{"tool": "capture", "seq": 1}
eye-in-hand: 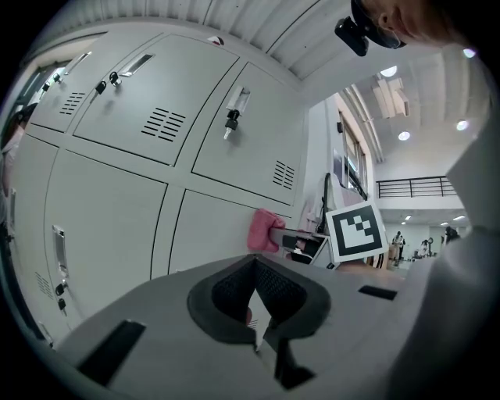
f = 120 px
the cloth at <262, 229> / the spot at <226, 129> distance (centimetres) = 22
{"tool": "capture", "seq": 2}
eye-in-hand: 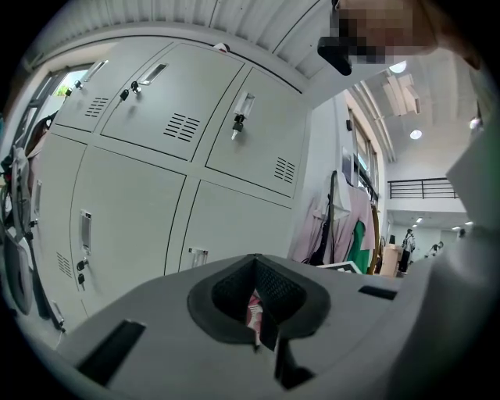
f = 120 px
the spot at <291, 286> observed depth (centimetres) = 6
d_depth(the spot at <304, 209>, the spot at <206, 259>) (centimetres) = 75
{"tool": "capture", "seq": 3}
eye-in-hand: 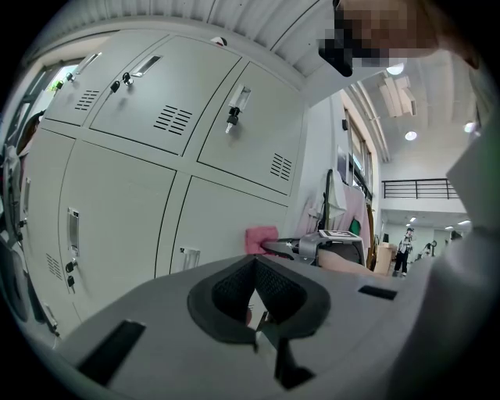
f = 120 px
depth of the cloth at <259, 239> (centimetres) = 26
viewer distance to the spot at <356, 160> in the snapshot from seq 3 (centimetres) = 250
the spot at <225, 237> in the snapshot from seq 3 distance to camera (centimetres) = 25
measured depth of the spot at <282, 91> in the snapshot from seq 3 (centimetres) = 33
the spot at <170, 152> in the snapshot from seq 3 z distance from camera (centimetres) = 20
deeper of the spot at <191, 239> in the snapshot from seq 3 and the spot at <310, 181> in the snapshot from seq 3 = spot at <310, 181> in the snapshot from seq 3
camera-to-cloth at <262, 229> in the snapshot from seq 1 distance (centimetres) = 23
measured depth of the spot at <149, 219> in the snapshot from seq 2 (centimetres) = 20
